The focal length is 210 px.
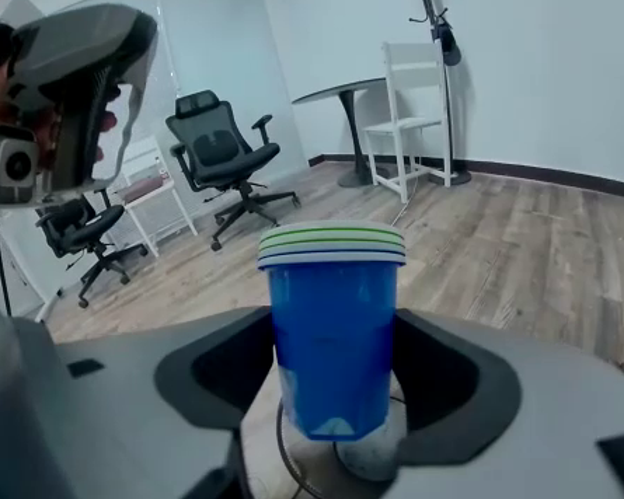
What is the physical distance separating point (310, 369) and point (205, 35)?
242.3cm

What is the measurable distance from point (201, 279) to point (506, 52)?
2.081m

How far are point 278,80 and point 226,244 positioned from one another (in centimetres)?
178.0

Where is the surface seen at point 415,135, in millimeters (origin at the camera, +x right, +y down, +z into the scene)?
(812, -874, 1364)

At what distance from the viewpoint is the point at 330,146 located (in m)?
2.215

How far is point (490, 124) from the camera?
891 millimetres

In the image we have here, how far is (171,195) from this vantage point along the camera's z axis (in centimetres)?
168.8

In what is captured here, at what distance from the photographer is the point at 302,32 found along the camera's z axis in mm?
1423

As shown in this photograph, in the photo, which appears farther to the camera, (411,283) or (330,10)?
(330,10)

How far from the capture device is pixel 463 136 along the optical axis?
3.552 ft

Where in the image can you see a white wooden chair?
[412, 119]

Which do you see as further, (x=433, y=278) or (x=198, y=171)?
(x=198, y=171)

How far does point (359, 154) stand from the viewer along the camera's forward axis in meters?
1.573

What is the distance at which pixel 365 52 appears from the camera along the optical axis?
1.155 meters

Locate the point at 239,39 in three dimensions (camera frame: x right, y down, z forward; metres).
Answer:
(-0.774, -1.936, 1.367)

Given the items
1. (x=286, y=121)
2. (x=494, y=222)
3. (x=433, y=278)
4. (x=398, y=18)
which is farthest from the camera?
(x=286, y=121)

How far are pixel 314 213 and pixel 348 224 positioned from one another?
1232 millimetres

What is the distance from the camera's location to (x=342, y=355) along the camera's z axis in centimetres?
9.2
